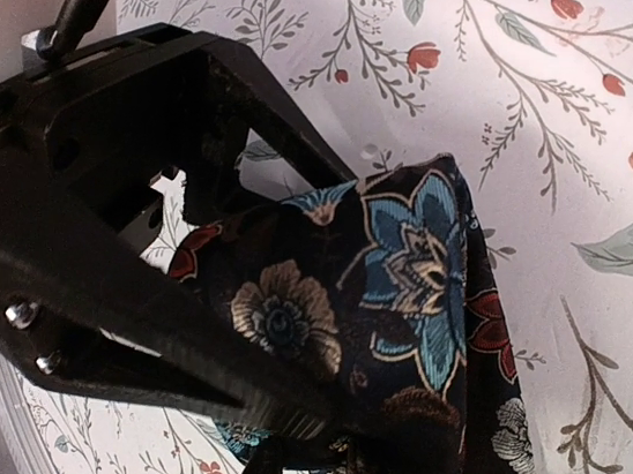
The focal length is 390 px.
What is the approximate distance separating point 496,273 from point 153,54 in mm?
111

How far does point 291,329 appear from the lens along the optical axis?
0.252 ft

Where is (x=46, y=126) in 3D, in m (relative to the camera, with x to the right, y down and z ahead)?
(-0.053, -0.022, 0.063)

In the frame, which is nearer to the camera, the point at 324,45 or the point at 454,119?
the point at 454,119

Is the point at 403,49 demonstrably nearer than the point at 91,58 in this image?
No

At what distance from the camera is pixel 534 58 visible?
3.94 inches

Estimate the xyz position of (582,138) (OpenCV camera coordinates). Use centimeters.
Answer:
(7.5, -2.8, 9.2)

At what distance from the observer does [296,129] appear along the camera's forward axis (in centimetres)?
10.1

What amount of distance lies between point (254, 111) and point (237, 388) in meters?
0.07

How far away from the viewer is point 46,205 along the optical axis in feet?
0.18

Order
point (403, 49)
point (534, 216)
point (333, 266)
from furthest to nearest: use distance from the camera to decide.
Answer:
point (403, 49) → point (534, 216) → point (333, 266)

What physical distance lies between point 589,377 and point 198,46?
143 mm

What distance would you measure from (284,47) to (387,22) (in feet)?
0.15

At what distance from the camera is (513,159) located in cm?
10.2

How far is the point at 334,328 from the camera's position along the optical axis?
0.240 feet

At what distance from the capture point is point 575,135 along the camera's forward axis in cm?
9.3

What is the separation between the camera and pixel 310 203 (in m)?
0.08

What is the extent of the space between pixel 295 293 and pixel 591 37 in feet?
0.38

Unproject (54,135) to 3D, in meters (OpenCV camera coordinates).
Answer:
(-0.053, -0.021, 0.066)

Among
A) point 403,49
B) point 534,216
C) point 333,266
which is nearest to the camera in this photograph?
point 333,266

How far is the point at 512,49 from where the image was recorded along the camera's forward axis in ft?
0.34

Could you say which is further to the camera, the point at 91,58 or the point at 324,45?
the point at 324,45

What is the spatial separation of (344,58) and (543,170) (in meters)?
0.08
